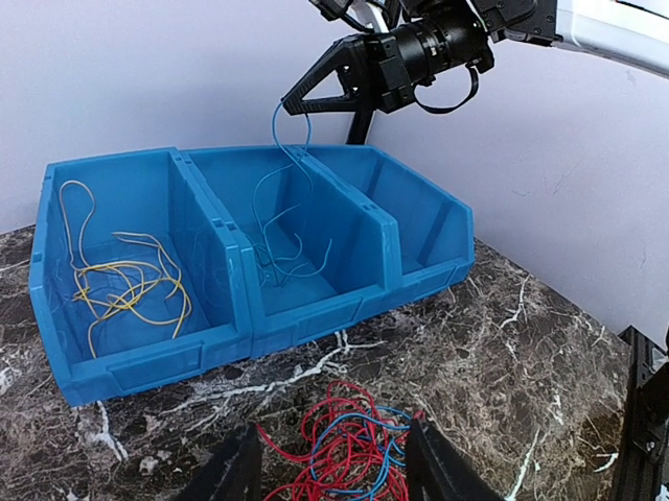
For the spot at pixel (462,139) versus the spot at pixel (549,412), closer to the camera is the spot at pixel (549,412).
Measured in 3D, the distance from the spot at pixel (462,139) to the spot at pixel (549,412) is 21 inches.
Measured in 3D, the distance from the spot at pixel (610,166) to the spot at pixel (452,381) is 19 inches.
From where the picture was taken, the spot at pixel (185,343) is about 9 inches away.
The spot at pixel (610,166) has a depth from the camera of 18 inches.
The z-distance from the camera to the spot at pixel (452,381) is 13 inches.
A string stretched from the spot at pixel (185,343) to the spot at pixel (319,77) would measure 10 inches.
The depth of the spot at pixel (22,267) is 12 inches.
